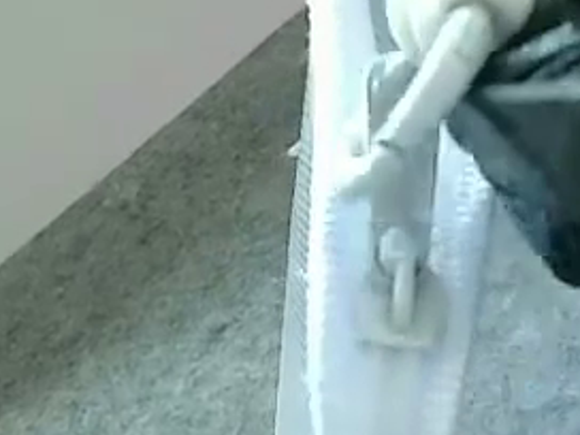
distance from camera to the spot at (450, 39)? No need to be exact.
10 cm.
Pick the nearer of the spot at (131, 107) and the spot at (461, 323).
The spot at (461, 323).
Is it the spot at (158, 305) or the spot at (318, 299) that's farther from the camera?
The spot at (158, 305).
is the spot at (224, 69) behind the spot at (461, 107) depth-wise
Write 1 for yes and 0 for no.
1
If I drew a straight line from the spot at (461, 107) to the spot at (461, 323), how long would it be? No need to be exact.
2 cm.
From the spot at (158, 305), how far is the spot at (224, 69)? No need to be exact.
16 cm.
